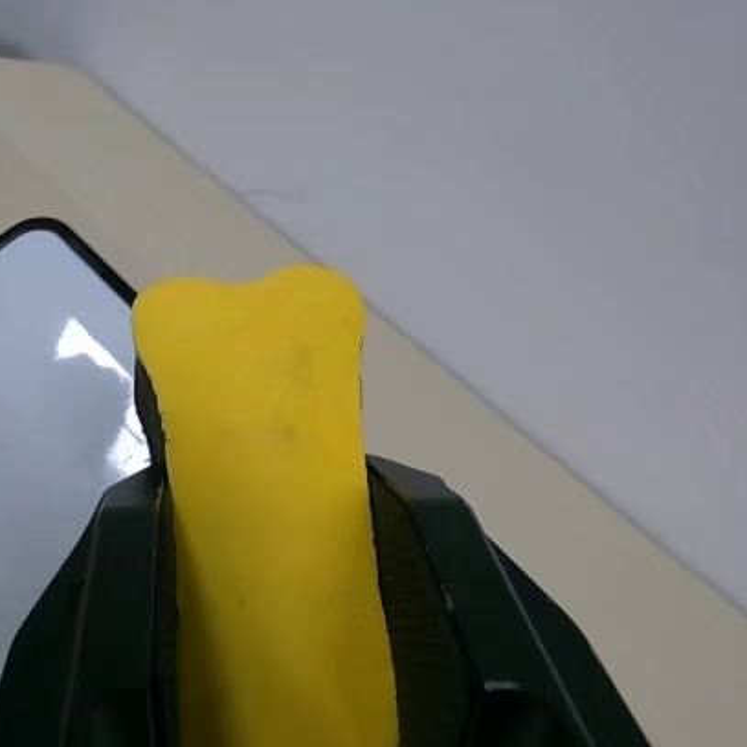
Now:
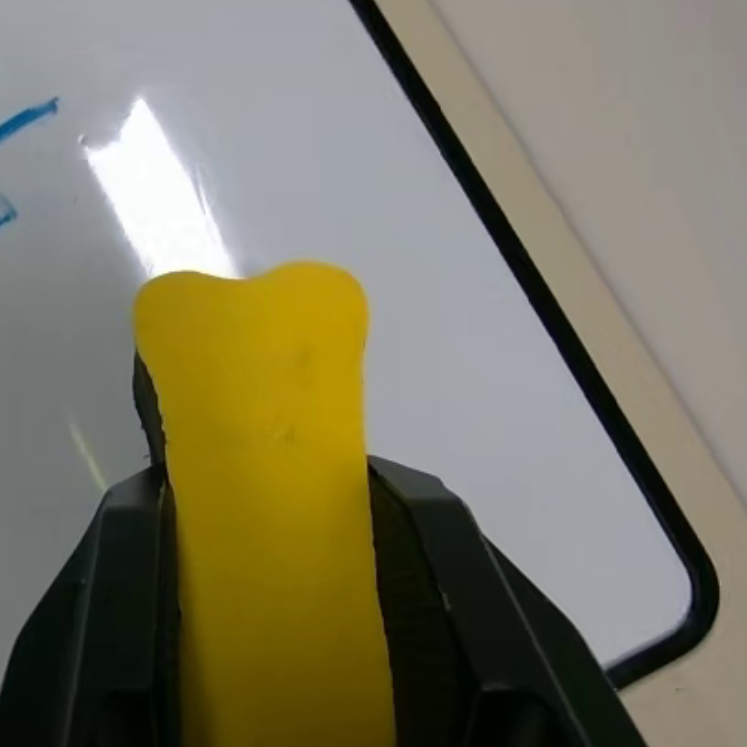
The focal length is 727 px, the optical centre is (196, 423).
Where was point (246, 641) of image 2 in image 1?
moved
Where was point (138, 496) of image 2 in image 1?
on the gripper
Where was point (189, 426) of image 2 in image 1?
moved
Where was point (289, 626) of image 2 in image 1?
moved
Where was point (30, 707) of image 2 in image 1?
on the gripper
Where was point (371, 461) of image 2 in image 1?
on the gripper
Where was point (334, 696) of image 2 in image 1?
moved
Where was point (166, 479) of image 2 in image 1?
on the gripper
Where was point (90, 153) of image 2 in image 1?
out of view
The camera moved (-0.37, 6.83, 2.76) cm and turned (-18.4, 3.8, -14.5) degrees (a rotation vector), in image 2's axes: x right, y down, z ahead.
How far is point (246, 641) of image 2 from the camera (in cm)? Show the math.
Match in image 1: it moved, so can't triangulate
Depth ≈ 8.3 cm
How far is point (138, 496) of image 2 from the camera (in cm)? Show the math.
Match in image 1: it moves with the camera, so can't triangulate
Depth ≈ 8.7 cm
